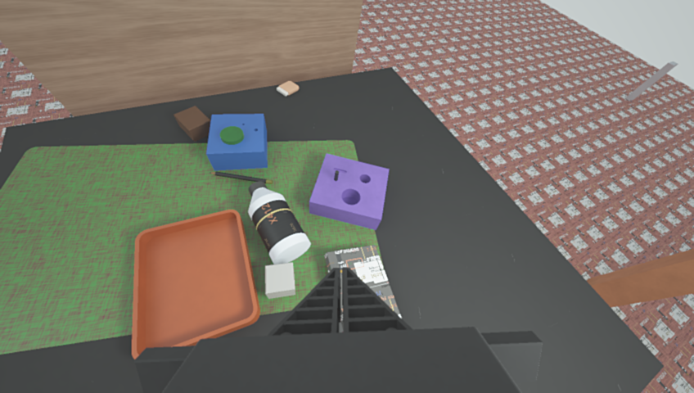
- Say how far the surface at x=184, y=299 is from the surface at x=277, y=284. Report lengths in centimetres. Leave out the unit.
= 14
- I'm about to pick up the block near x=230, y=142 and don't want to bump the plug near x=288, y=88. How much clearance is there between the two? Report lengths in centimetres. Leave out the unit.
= 13
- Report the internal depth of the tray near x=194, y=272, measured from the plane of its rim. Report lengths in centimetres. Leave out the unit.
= 2
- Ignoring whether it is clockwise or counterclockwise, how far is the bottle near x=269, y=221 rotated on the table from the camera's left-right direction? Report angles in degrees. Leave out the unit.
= 57
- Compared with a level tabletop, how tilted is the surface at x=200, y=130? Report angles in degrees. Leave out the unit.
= 89
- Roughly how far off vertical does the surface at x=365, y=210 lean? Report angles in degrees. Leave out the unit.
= 90
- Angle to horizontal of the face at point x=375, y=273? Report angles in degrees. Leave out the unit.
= 12
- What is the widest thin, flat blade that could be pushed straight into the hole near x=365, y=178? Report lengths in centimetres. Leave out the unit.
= 2
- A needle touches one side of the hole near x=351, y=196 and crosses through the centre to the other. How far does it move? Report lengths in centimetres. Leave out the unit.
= 3
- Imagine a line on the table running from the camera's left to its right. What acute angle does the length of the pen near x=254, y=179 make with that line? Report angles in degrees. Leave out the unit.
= 6
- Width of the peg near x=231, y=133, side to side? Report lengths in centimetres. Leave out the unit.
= 4
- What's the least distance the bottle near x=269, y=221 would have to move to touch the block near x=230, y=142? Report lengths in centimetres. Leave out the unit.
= 6
